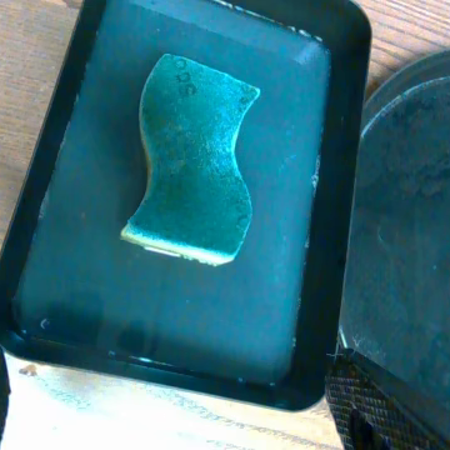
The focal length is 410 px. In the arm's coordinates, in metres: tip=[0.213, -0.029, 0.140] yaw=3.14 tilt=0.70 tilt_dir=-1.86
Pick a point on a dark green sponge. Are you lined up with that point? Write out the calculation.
Dark green sponge: pixel (189, 220)
Spot straight below the gripper: (107, 336)
Error right in the image ~ 0.041 m
Error up in the image ~ 0.065 m
Image right, in the arm's axes = (cos(yaw), sin(yaw)) = (cos(3.14), sin(3.14)) = (-1.000, 0.002)
Image up, in the arm's axes = (-sin(yaw), cos(yaw)) = (-0.002, -1.000)
Move = error right * image right + error up * image up = 0.041 * (-1.000, 0.002) + 0.065 * (-0.002, -1.000) = (-0.041, -0.065) m
New position = tip + move = (0.213, -0.029) + (-0.041, -0.065) = (0.172, -0.094) m
Distance to move = sqrt((-0.041)**2 + (-0.065)**2) = 0.077 m
Lined up (within 0.02 m)? 0.077 >= 0.02, so no
